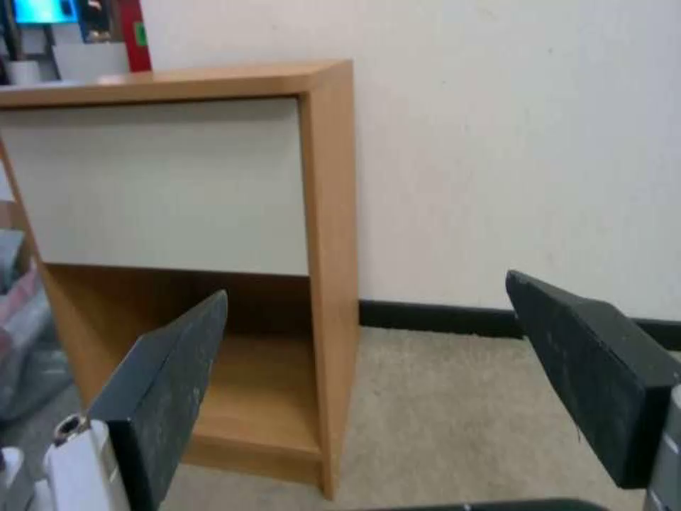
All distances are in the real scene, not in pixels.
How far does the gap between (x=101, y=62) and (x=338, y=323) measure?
90.6 cm

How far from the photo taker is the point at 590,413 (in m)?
0.085

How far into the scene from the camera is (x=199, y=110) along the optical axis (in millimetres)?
354

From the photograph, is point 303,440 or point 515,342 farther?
point 515,342

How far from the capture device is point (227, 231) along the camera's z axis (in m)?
0.399

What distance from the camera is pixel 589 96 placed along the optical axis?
586 mm

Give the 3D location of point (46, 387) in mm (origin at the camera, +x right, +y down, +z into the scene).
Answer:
(-578, 193, 670)

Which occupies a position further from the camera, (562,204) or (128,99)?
(562,204)

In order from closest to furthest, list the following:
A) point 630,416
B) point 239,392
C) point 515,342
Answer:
point 630,416 < point 239,392 < point 515,342

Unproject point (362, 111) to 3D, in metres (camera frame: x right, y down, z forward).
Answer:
(0.041, -0.206, 0.652)

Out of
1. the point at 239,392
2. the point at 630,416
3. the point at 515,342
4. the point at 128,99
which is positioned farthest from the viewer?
the point at 515,342

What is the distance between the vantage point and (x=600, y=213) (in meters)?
0.642

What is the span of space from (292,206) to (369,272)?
0.404 m

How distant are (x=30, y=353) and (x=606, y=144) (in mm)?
1096

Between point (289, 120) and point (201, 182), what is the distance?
117mm

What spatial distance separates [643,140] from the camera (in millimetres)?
593

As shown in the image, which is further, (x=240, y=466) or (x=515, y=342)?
(x=515, y=342)

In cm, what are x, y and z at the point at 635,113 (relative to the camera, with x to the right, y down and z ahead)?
(50.5, -18.4, 58.2)

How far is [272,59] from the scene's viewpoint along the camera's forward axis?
2.128 ft

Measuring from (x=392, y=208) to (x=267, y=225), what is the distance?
370 millimetres

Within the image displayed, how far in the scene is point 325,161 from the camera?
40.8cm

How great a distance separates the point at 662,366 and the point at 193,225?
0.410 meters

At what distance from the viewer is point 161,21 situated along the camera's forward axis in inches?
26.08
